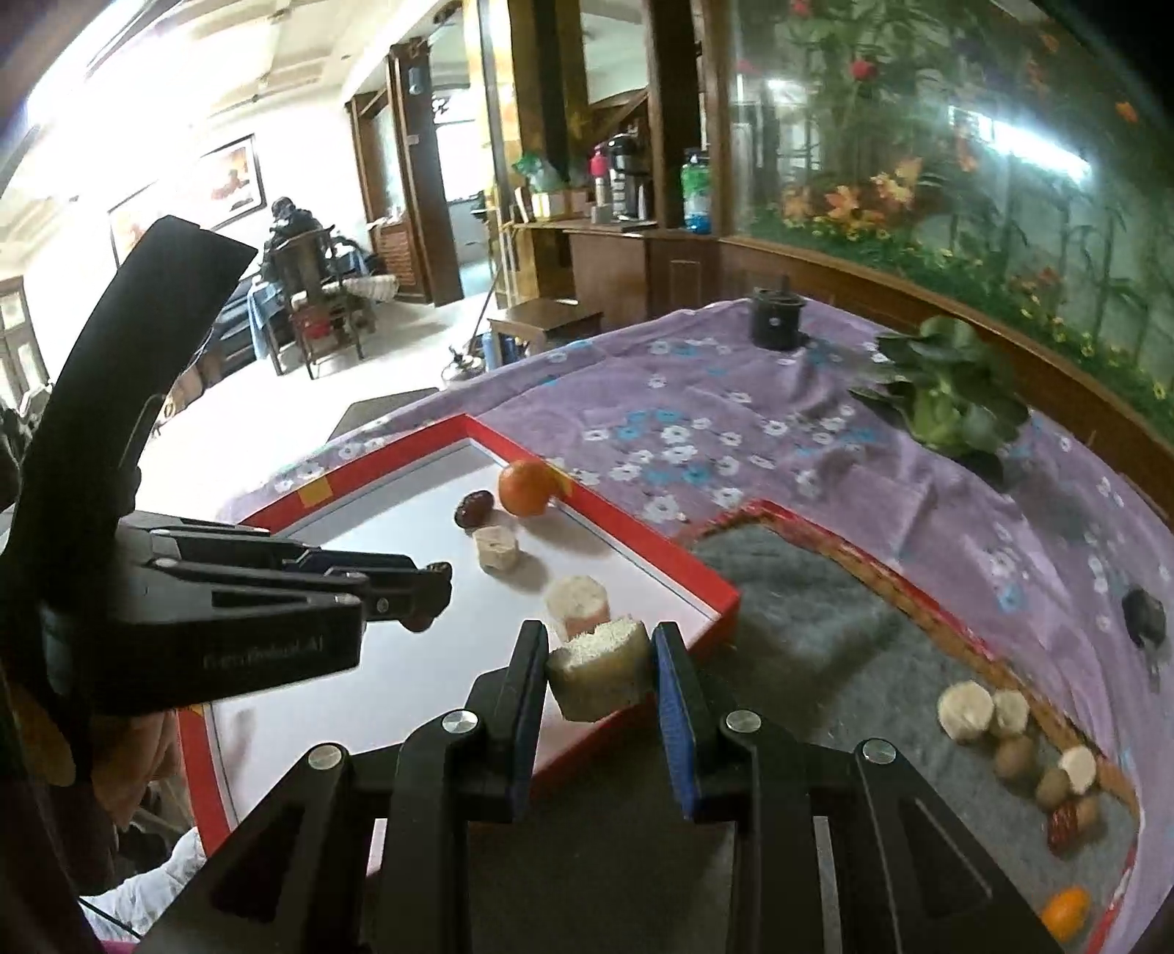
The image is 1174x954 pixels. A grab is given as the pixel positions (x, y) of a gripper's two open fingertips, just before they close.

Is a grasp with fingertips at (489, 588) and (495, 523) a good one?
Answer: Yes

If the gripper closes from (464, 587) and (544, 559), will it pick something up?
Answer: No

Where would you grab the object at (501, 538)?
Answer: [[459, 564], [537, 542]]

